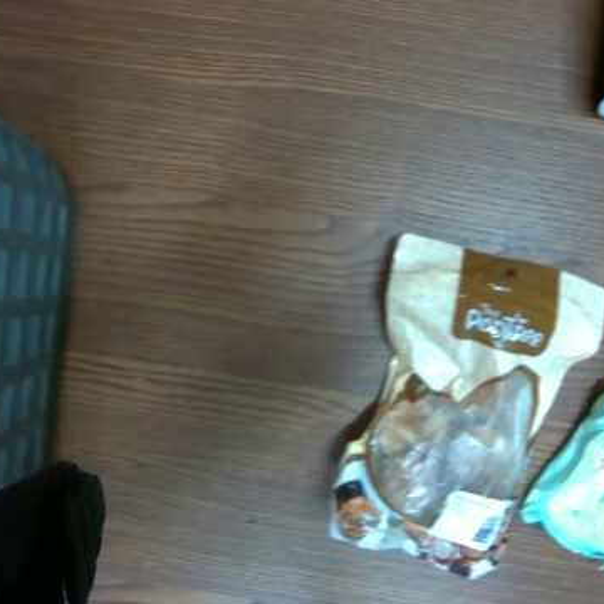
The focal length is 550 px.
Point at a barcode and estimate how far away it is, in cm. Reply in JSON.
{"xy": [492, 522], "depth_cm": 37.2}
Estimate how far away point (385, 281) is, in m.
0.394
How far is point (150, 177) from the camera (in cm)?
38.9
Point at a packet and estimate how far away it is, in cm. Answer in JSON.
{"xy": [495, 319], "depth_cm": 34.9}
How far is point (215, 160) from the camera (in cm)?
39.0
